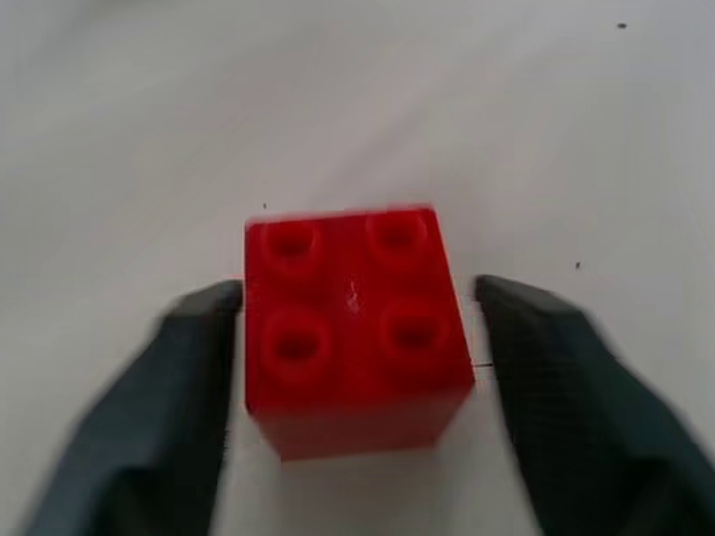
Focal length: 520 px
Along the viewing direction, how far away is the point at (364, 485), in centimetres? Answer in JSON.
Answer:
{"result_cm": 9.9}
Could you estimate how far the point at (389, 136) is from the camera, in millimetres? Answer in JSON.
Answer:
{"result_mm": 149}
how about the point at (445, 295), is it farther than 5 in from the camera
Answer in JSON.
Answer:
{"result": false}
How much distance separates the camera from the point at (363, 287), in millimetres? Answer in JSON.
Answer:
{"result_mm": 87}
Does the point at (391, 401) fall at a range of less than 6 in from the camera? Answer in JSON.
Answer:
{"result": true}
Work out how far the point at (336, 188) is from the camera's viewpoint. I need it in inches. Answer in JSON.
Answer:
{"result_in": 5.5}
